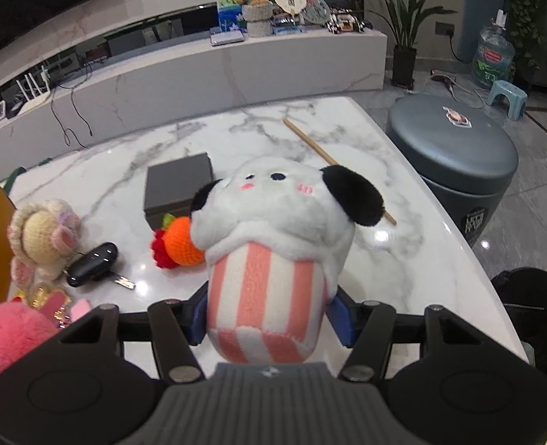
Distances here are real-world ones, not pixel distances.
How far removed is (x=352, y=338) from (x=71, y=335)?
0.09 m

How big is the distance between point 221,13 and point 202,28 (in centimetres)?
16.1

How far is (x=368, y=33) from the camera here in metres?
1.17

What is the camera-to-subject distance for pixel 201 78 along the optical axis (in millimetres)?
1180

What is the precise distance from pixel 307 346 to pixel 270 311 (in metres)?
0.02

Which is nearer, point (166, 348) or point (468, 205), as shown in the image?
point (166, 348)

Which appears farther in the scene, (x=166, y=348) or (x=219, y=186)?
(x=219, y=186)

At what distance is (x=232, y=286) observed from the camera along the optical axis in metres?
0.11

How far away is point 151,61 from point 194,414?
140.8 centimetres

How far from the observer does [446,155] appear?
35.9 cm

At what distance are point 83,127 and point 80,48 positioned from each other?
46.8 centimetres

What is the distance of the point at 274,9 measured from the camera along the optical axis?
3.661ft

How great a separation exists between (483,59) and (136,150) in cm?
204.6

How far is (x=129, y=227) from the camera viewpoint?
301mm

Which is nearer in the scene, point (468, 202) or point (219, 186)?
point (219, 186)

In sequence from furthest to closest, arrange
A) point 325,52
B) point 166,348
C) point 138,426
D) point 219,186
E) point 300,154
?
point 325,52 → point 300,154 → point 219,186 → point 166,348 → point 138,426

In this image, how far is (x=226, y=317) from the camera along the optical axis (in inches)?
3.97

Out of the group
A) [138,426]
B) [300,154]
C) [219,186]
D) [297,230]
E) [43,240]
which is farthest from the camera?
[300,154]

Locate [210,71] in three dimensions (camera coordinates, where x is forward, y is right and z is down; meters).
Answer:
(1.165, -0.277, -0.663)

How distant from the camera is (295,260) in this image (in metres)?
0.11

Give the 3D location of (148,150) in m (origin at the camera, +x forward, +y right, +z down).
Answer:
(0.399, -0.184, -0.105)

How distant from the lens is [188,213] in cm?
28.4

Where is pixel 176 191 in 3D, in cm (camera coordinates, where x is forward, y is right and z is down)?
(28.1, -9.6, -3.0)
